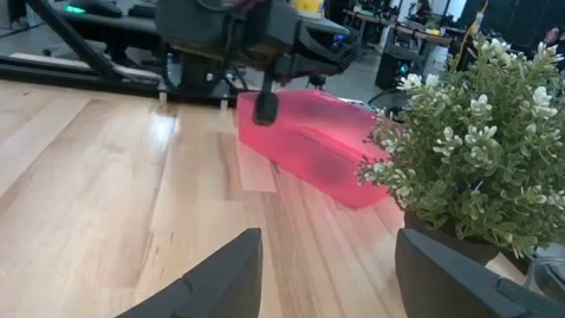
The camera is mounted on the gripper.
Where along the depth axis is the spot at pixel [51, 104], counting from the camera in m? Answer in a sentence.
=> Relative to the camera, the spot at pixel [51, 104] sits at a depth of 0.593 meters.
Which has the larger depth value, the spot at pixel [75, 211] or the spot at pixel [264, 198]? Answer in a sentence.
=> Checking the spot at pixel [75, 211] against the spot at pixel [264, 198], the farther from the camera turns out to be the spot at pixel [264, 198].
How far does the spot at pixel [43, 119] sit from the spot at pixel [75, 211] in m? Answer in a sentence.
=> A string stretched from the spot at pixel [75, 211] to the spot at pixel [43, 119] would measure 0.240 meters.
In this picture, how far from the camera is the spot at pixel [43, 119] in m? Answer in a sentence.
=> The spot at pixel [43, 119] appears at a camera distance of 0.540 meters.
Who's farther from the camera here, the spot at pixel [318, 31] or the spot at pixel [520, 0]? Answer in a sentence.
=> Ranking the spot at pixel [318, 31] and the spot at pixel [520, 0] by depth, the farther comes out as the spot at pixel [520, 0].
